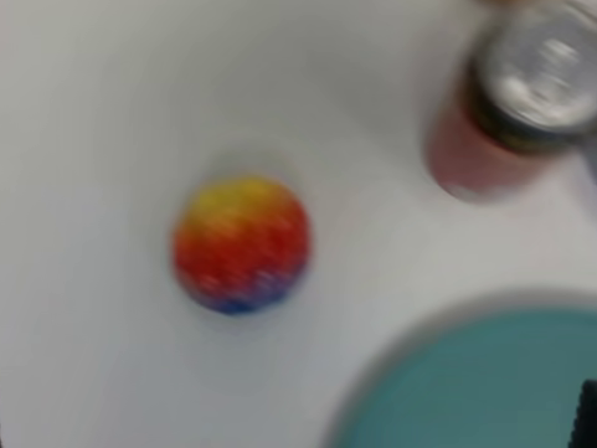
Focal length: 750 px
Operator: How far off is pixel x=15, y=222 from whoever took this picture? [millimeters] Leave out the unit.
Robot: 386
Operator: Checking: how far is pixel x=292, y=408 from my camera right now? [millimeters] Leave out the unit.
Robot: 366
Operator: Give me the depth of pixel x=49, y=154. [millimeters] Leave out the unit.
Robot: 394
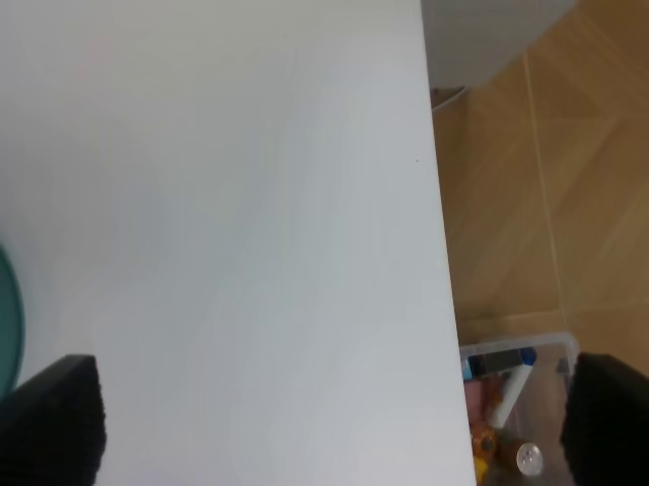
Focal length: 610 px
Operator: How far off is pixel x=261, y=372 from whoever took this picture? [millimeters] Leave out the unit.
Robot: 444
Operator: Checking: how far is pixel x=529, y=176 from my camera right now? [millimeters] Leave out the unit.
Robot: 1600
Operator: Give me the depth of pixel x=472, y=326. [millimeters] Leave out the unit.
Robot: 1510
